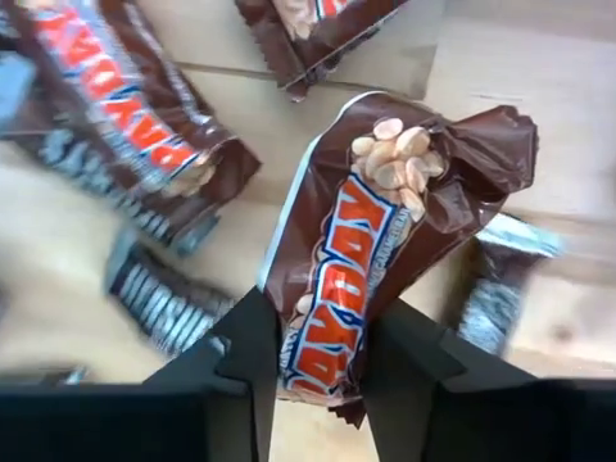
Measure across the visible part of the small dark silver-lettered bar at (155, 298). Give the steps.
Actual size ≈ 2.6 cm
Edge pixels: (138, 325), (175, 269)
Apparent size = √((175 − 138)² + (325 − 269)²) = 67 px
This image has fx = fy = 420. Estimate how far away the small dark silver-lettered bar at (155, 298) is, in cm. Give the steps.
Depth = focal length × actual size ÷ apparent size = 420 × 2.6 ÷ 67 = 16.3 cm
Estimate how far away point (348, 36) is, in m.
0.115
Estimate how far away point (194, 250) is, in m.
0.159
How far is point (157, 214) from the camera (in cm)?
13.9
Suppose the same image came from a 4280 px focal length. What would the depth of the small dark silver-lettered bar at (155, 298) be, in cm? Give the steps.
Depth = focal length × actual size ÷ apparent size = 4280 × 2.6 ÷ 67 = 166.1 cm
